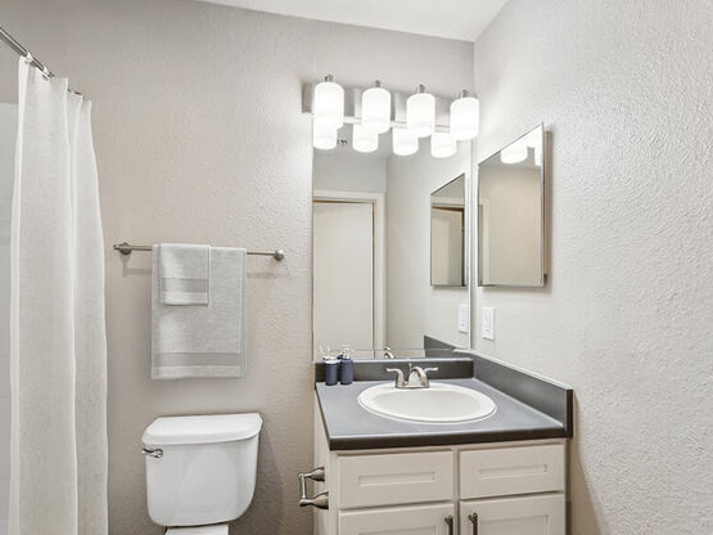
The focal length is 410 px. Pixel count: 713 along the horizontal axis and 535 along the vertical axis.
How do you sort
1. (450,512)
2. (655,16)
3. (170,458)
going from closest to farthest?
(655,16)
(450,512)
(170,458)

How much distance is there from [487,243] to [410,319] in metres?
0.47

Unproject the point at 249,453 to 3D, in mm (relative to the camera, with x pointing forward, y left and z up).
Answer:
(1505, 391, -681)

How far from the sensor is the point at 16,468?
1.02m

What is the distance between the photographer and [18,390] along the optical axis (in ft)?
3.43

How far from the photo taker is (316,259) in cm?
177

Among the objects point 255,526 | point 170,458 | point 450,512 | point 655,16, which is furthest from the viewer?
point 255,526

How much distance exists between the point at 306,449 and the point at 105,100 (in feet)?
5.33

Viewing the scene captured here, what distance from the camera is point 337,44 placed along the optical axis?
179 cm

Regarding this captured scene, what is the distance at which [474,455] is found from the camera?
1.17m

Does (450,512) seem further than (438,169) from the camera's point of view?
No

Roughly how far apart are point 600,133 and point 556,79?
302 millimetres

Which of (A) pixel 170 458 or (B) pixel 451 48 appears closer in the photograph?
(A) pixel 170 458

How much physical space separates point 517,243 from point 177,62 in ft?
4.97

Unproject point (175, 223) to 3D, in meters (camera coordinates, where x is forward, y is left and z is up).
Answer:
(1.66, 0.73, 0.18)

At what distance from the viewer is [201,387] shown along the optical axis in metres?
1.66

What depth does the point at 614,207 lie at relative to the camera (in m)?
1.07

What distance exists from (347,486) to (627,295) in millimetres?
883

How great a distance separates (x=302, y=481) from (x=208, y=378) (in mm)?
572

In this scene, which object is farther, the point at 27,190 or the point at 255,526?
the point at 255,526

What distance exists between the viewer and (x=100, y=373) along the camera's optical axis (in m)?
1.37

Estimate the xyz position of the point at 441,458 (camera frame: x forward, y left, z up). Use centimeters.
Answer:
(116, -24, -54)

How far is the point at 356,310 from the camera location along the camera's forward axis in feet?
5.87
